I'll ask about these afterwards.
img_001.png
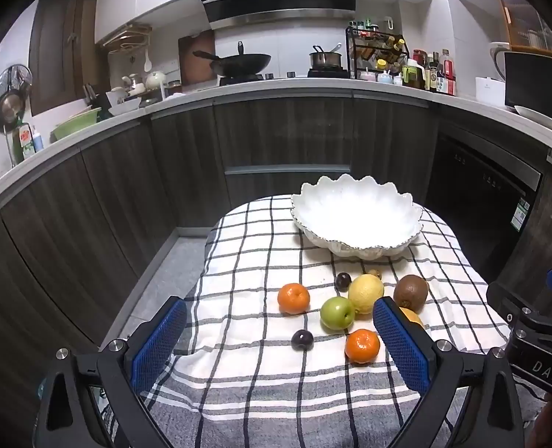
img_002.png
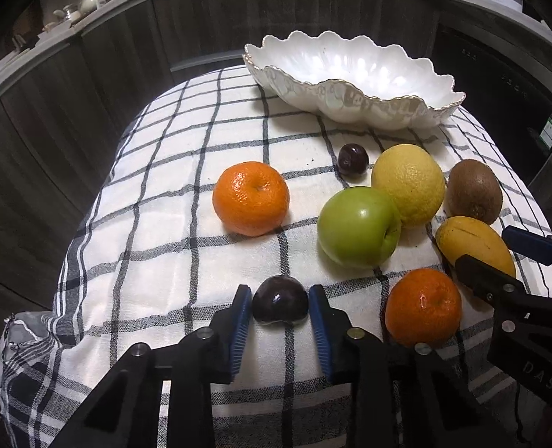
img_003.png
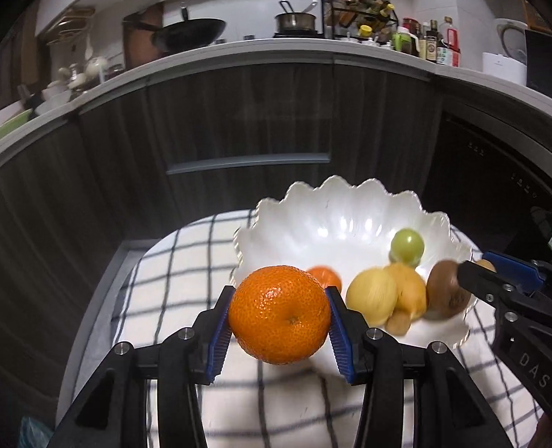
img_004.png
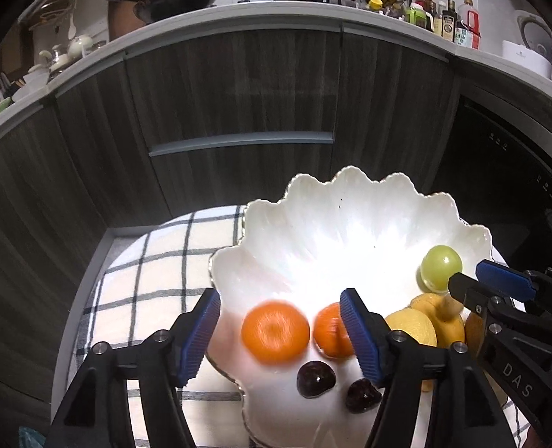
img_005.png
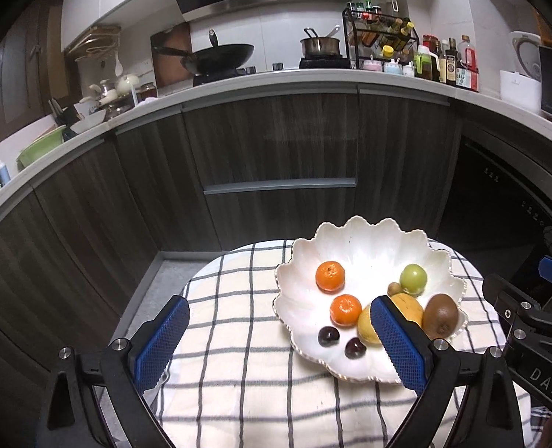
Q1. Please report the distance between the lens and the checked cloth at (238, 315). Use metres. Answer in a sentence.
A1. The distance between the lens and the checked cloth at (238, 315) is 0.336 metres.

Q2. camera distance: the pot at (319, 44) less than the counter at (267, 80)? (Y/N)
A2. N.

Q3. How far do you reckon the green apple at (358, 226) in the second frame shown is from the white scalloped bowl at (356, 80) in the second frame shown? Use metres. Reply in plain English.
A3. Straight-line distance, the green apple at (358, 226) in the second frame shown to the white scalloped bowl at (356, 80) in the second frame shown: 0.314 metres.

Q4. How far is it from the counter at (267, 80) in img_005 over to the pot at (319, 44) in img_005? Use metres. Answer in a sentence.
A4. The Euclidean distance from the counter at (267, 80) in img_005 to the pot at (319, 44) in img_005 measures 0.356 metres.

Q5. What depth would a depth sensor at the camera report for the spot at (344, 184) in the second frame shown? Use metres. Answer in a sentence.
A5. The distance from the camera to the spot at (344, 184) in the second frame shown is 0.173 metres.

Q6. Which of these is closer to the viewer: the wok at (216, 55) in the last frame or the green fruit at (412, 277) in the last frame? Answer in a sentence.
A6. Of the two, the wok at (216, 55) in the last frame and the green fruit at (412, 277) in the last frame, the one nearest the camera is the green fruit.

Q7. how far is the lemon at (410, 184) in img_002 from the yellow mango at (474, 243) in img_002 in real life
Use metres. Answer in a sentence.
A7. The estimated distance from the lemon at (410, 184) in img_002 to the yellow mango at (474, 243) in img_002 is 0.062 metres.

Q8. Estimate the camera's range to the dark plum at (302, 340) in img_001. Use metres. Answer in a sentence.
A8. Measured from the camera, the dark plum at (302, 340) in img_001 is 0.263 metres away.

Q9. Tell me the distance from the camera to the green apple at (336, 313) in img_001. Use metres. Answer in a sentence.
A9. Looking through the camera, the green apple at (336, 313) in img_001 is about 0.271 metres away.

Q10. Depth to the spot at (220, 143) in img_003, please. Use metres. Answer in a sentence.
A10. The spot at (220, 143) in img_003 lies at roughly 0.700 metres from the camera.

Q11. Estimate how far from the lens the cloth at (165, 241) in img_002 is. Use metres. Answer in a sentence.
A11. The camera's distance to the cloth at (165, 241) in img_002 comes out to 0.150 metres.

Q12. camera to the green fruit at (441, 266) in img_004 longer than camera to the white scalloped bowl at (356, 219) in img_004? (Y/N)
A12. N.

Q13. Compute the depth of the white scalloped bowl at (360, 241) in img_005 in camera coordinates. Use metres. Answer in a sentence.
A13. The estimated depth of the white scalloped bowl at (360, 241) in img_005 from the camera is 0.388 metres.

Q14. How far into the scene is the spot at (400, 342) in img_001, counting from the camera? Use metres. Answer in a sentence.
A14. The z-distance from the camera to the spot at (400, 342) in img_001 is 0.073 metres.

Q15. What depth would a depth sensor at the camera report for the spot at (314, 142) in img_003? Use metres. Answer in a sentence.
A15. Along the camera's viewing axis, the spot at (314, 142) in img_003 is 0.704 metres out.

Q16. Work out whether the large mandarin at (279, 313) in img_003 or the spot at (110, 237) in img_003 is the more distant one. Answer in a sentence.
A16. Between the spot at (110, 237) in img_003 and the large mandarin at (279, 313) in img_003, the one that lies farther from the camera is the spot at (110, 237) in img_003.

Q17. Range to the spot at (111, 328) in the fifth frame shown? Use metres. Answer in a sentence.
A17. In camera coordinates, the spot at (111, 328) in the fifth frame shown has a depth of 0.683 metres.

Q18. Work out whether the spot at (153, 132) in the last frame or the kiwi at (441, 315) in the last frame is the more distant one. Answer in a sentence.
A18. Of the spot at (153, 132) in the last frame and the kiwi at (441, 315) in the last frame, the one farther from the camera is the spot at (153, 132) in the last frame.

